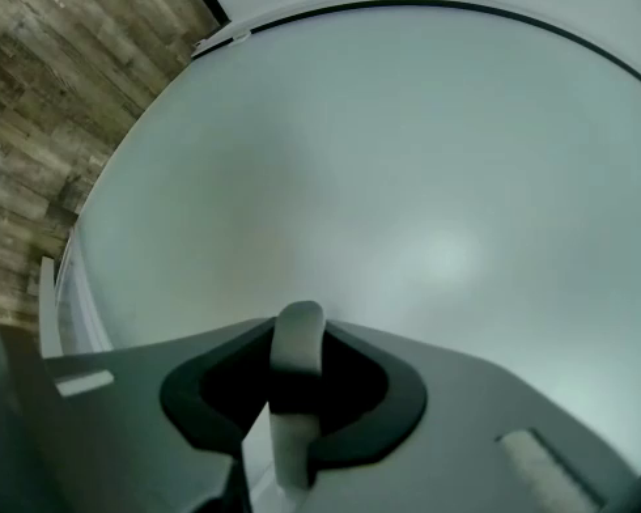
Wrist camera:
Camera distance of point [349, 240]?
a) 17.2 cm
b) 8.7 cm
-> a
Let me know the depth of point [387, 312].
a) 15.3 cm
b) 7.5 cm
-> a
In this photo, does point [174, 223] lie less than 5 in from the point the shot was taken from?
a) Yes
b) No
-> b
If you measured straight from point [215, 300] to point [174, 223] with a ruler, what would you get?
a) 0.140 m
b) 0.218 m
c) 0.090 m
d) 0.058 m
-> a
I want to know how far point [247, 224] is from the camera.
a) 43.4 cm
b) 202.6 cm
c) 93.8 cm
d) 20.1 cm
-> d
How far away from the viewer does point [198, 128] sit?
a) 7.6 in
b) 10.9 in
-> b
